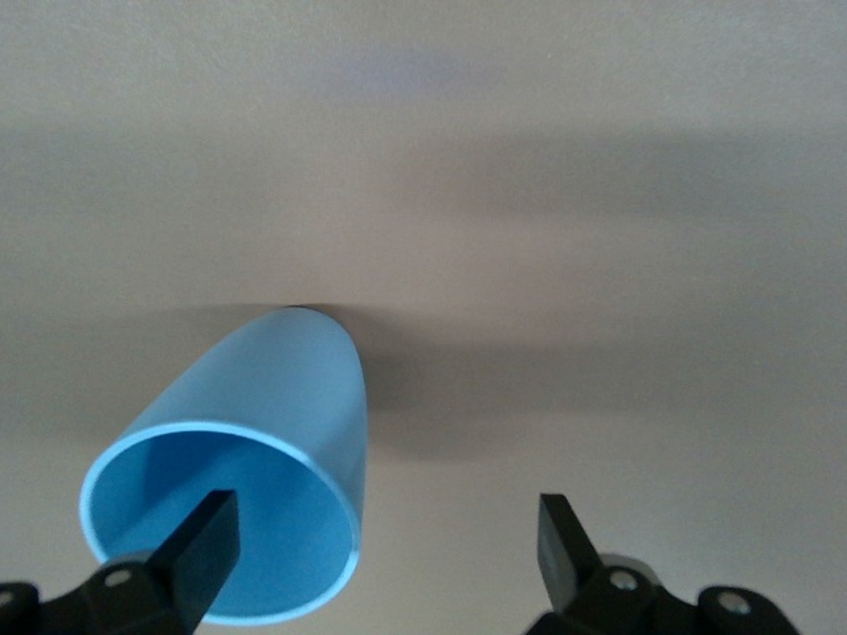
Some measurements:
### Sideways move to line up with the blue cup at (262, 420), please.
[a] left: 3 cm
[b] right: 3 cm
a

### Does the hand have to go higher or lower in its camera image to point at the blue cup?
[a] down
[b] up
b

